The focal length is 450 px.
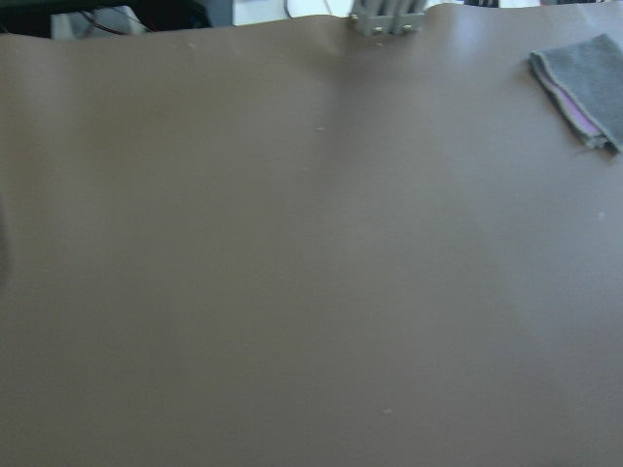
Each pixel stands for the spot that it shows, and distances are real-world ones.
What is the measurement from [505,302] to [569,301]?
57mm

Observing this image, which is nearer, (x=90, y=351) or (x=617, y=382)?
(x=90, y=351)

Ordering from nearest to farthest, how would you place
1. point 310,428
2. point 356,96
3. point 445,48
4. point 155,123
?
point 310,428
point 155,123
point 356,96
point 445,48

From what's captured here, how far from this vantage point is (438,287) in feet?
1.227

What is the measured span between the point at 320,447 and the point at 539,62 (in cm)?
44.2

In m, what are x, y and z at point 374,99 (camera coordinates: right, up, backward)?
(0.061, 0.134, -0.443)

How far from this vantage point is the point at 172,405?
0.321m

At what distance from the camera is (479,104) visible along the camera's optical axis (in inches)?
17.85

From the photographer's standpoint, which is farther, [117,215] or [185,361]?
[117,215]

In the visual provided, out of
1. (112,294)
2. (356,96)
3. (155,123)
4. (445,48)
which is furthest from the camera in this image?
(445,48)

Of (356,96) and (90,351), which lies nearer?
(90,351)

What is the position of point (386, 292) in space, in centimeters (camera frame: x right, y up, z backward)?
(6.1, -4.6, -36.8)

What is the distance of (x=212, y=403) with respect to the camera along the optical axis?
324 mm

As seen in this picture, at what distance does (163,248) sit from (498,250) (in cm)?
28.3

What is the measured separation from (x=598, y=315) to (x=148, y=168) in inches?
15.76

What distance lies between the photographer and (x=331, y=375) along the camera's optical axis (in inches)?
13.35

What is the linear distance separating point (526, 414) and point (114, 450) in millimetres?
298

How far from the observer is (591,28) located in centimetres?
51.5

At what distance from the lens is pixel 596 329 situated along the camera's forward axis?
374mm

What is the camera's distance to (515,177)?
42.4 cm

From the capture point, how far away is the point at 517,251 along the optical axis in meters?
0.394

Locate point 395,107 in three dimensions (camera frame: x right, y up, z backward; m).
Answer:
(0.082, 0.126, -0.442)

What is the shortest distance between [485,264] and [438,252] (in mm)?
41
